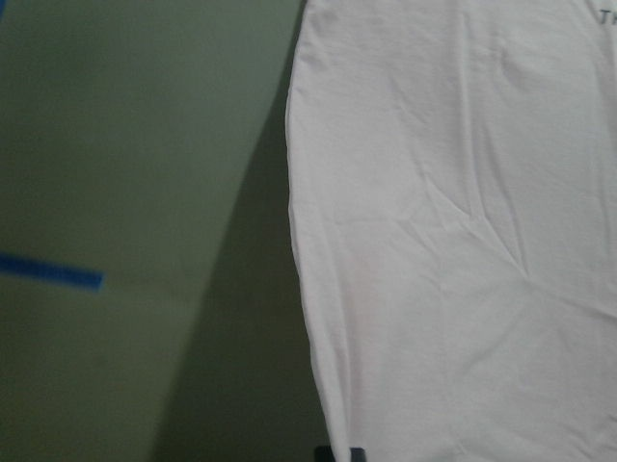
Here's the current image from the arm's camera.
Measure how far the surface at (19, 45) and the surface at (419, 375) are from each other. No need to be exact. 30 centimetres
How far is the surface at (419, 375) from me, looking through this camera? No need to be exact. 26 centimetres
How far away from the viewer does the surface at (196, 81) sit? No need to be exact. 27 centimetres
